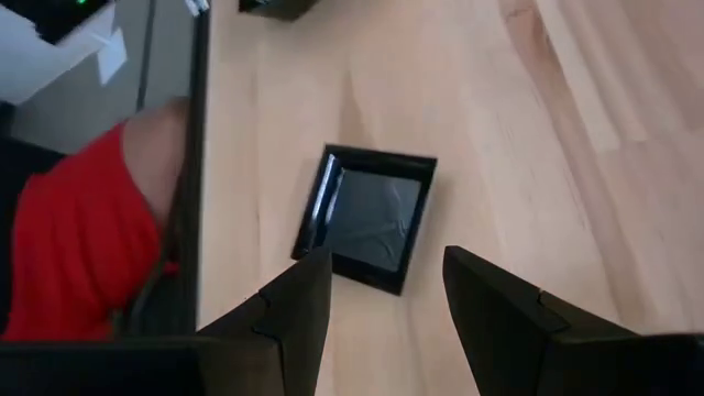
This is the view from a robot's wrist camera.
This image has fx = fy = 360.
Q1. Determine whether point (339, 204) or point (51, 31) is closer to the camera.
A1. point (339, 204)

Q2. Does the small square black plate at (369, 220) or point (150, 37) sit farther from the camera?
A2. point (150, 37)

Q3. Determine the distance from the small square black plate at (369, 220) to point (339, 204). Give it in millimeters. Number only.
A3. 21

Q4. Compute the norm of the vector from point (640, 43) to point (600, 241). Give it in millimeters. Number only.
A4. 86

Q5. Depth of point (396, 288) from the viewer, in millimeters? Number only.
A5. 155

